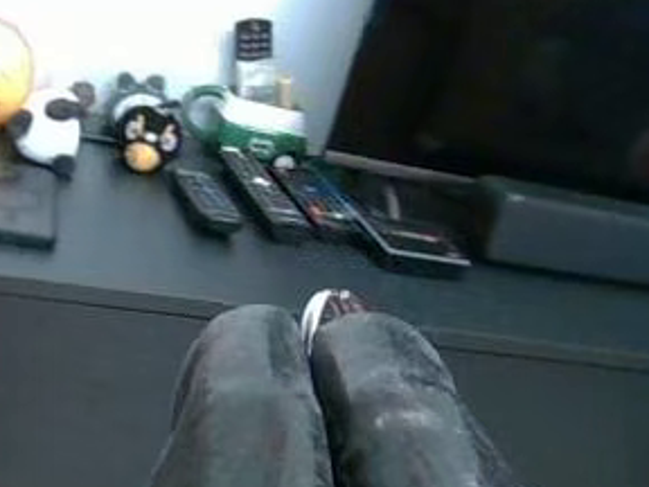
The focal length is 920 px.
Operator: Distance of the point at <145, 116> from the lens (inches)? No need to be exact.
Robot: 36 inches
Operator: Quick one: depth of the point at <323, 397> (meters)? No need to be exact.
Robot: 0.08 meters
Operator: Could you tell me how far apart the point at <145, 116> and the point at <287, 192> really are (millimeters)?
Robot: 163 millimeters
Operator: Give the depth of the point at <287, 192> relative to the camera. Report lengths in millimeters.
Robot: 923 millimeters
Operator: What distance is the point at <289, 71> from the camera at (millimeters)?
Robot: 1089 millimeters
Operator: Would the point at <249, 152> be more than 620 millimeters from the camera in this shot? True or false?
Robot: true
